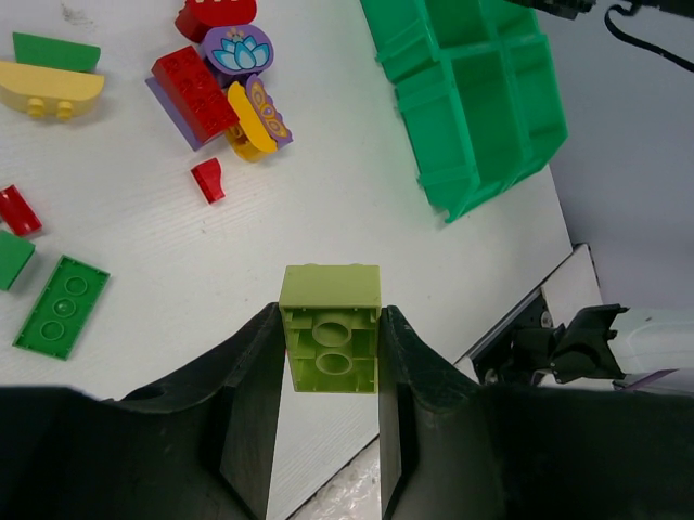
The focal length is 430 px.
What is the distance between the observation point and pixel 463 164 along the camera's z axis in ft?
1.47

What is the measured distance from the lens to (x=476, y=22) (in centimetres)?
48.2

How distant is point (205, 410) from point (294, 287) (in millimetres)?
70

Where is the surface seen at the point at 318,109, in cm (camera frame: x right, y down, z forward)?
(-2.5, -15.7, 42.3)

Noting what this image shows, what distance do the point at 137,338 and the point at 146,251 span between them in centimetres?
6.5

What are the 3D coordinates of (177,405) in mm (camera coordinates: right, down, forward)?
(-25, 21, 64)

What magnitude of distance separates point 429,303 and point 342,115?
0.24 metres

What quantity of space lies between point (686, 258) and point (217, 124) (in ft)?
2.42

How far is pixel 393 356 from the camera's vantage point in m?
0.10

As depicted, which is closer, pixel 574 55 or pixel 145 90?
pixel 145 90

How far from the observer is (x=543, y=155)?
58.7 cm

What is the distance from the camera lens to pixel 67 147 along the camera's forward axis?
29.1 cm

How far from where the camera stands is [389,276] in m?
0.47

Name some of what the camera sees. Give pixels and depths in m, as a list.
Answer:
- flat green plate [61,307]: 0.277 m
- light green lego brick [331,341]: 0.139 m
- tray [493,119]: 0.516 m

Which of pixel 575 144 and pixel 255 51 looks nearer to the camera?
pixel 255 51

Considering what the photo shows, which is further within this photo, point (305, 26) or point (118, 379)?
point (305, 26)

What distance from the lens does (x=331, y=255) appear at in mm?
421

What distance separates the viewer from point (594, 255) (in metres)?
0.77
